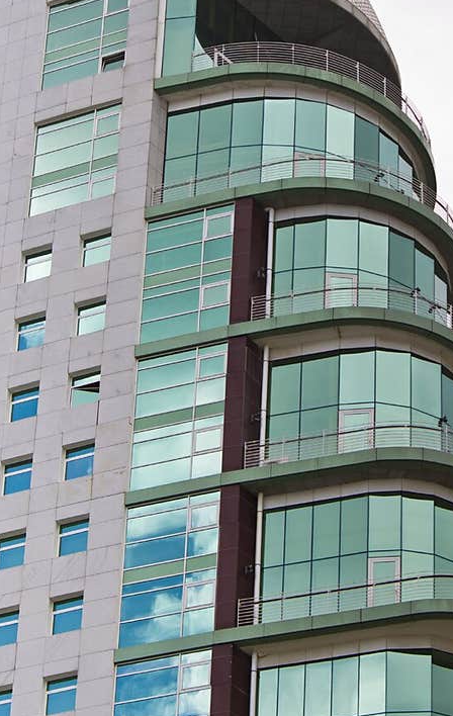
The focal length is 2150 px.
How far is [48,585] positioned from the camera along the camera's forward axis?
68176mm

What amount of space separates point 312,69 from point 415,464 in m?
16.5

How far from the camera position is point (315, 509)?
220ft

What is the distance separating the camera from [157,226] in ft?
242

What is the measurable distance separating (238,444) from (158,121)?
46.4 feet

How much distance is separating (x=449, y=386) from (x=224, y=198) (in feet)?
32.8

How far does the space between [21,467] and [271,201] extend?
40.4 feet

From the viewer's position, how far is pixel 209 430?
68.9 m

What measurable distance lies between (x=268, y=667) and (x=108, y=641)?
16.6ft

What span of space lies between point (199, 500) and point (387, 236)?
11977 millimetres

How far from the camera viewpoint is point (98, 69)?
258 ft

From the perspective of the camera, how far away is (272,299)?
233 ft

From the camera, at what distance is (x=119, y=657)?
65.6m

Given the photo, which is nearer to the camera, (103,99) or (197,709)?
(197,709)

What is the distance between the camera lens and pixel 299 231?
72.7 meters

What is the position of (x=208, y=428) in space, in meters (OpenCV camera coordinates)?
(-0.57, 2.25, 68.98)

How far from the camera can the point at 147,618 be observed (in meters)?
66.2

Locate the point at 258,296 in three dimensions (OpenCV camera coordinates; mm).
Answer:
(1056, -2028, 71165)

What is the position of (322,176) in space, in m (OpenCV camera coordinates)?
(3.26, -6.19, 73.15)
